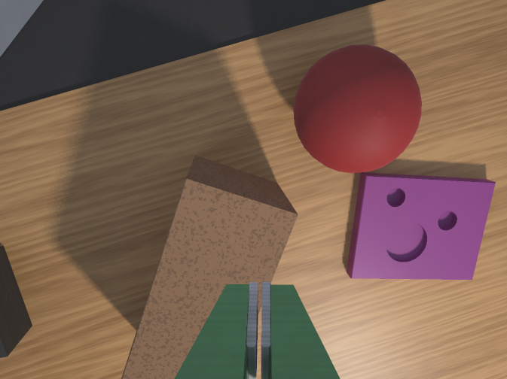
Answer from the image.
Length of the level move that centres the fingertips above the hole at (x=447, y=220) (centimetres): 12.0 centimetres
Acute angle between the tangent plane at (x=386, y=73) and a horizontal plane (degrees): 36°
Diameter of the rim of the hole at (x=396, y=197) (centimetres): 1.1 centimetres
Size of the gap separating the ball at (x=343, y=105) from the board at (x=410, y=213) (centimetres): 1.5 centimetres
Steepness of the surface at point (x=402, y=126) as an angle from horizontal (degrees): 24°
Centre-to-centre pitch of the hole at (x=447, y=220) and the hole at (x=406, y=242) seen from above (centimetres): 2.6 centimetres
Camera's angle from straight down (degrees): 15°
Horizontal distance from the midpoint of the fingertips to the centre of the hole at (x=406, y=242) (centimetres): 10.0 centimetres
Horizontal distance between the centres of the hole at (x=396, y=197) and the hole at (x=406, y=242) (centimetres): 2.8 centimetres
